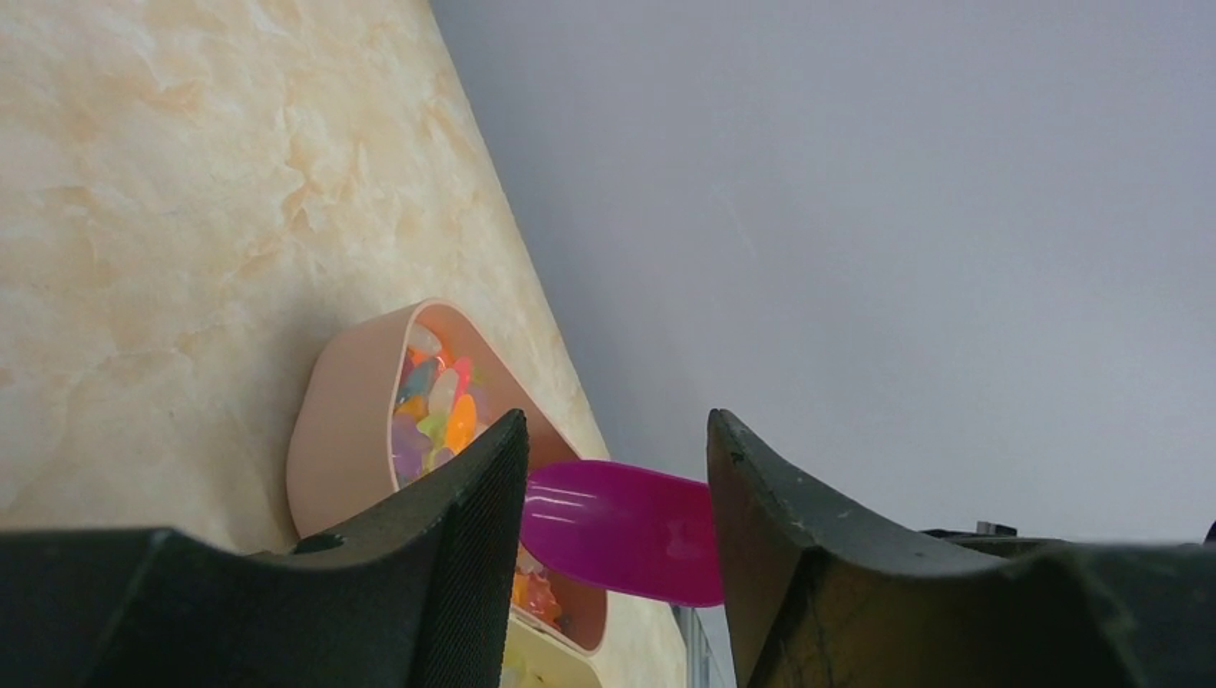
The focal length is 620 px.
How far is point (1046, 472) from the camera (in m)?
0.59
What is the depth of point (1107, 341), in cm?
53.0
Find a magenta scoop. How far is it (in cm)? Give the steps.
Position in the image: (618, 519)
Edge pixels: (614, 589), (641, 468)
Apparent size = √((641 − 614)² + (589 − 468)²) = 124 px
Real size ≈ 5.6 cm
Depth = focal length × real size ÷ apparent size = 620 × 5.6 ÷ 124 = 28.0 cm
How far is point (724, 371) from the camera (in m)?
0.58
